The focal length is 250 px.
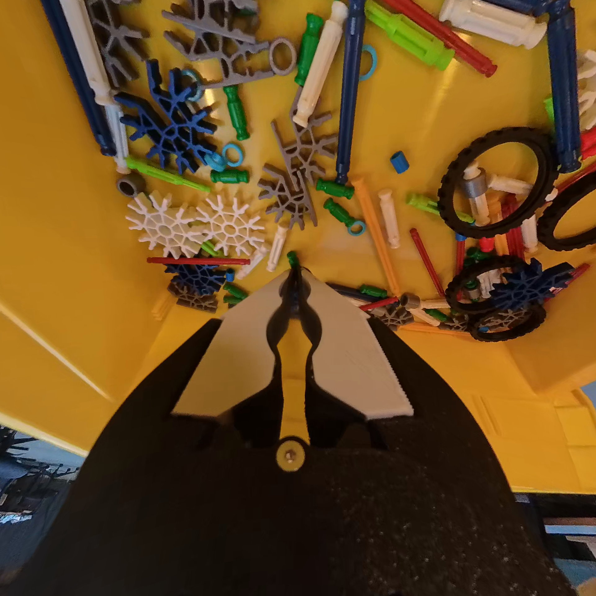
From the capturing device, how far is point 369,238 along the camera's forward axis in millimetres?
141

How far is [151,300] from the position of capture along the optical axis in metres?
0.162

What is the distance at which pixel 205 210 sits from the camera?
130 millimetres

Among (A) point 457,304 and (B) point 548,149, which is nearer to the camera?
(B) point 548,149

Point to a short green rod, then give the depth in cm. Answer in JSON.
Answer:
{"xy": [292, 258], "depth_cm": 14.9}

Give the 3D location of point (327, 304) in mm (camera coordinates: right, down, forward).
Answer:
(13, 3, 106)

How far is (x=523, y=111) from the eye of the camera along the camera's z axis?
0.096 m

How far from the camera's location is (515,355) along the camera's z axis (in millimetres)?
189

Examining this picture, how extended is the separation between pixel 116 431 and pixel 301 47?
5.00 inches

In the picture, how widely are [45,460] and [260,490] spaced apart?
5.948 m

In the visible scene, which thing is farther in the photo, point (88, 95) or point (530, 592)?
point (88, 95)

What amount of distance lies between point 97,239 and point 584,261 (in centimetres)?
26.3

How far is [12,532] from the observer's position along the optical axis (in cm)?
372.4

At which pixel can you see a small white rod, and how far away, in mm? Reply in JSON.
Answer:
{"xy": [277, 246], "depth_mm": 144}

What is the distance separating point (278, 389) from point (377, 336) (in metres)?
0.039

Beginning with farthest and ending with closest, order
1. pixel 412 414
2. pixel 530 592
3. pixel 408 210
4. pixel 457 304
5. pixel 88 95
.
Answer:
1. pixel 457 304
2. pixel 408 210
3. pixel 88 95
4. pixel 412 414
5. pixel 530 592

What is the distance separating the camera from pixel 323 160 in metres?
0.112

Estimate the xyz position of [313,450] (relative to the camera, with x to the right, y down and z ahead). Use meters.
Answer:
(0.003, 0.032, 0.053)

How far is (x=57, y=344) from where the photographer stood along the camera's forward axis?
10.3 centimetres
